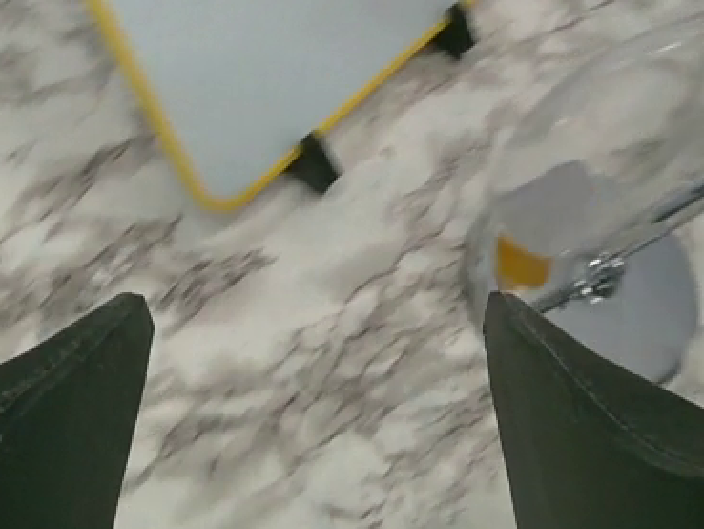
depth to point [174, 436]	37.2cm.
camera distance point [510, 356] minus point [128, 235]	-27.4cm.
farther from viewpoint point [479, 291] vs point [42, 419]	Point [479, 291].
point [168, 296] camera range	39.7cm.
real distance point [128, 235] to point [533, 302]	22.6cm.
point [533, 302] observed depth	42.2cm.
